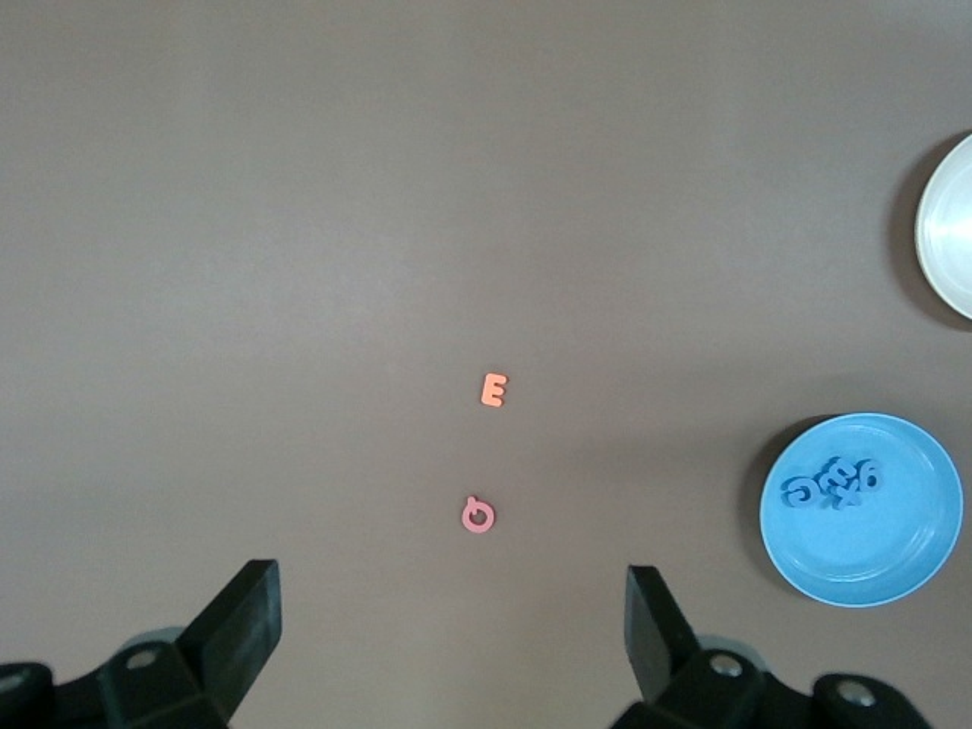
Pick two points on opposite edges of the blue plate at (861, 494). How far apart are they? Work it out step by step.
Actual size ≈ 19.7 cm
Opposite edges: (861, 413), (861, 606)
Apparent size = 606 − 413 = 193 px
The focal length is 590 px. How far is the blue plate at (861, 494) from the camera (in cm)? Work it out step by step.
Distance = focal length × actual size / apparent size = 590 × 19.7 / 193 = 60.2 cm
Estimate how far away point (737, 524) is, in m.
0.61
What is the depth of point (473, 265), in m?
0.59
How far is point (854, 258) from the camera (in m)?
0.58
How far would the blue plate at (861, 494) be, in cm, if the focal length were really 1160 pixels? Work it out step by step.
Distance = focal length × actual size / apparent size = 1160 × 19.7 / 193 = 118.4 cm
